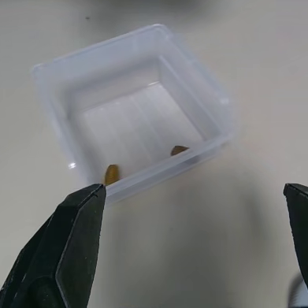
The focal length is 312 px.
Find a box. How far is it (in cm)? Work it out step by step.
Location: (136, 126)
Endpoints: (61, 139), (210, 76)
Apparent span = √((210 - 61)² + (139 - 76)²) = 162 px
Physical span ≈ 12.4 cm
Distance from the camera = focal length · physical span / apparent span = 312 · 12.4 / 162 = 23.9 cm
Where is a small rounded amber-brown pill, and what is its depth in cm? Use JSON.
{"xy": [113, 175], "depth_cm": 21.1}
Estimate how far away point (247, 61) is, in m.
0.279
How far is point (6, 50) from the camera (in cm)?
31.5
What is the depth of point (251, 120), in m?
0.237
